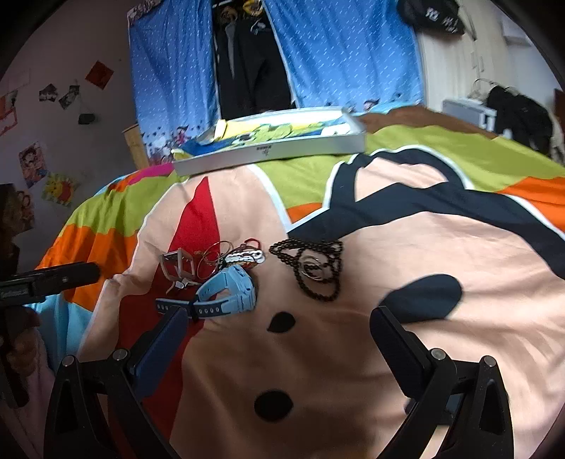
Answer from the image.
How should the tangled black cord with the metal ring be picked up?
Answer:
Gently, by the ring or a loop of cord
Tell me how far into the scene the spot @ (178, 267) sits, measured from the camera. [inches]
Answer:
9.1 inches
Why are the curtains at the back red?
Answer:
They aren't red; they're blue.
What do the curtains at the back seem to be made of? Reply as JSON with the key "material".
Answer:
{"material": "fabric"}
